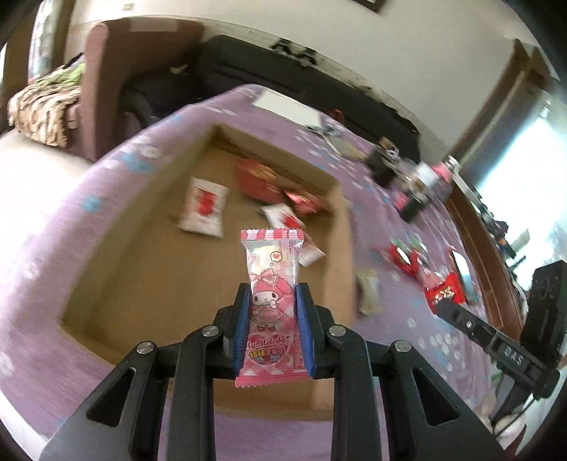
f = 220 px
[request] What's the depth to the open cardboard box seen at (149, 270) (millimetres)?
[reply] 156 millimetres.
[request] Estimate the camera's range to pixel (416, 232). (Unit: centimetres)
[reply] 41.3 centimetres.
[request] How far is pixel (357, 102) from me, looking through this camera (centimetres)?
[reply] 125.3 centimetres.
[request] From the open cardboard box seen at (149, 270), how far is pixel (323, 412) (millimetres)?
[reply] 177 millimetres.
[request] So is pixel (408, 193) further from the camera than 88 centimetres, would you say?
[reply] No.
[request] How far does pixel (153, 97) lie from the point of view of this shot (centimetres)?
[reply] 85.6 centimetres.
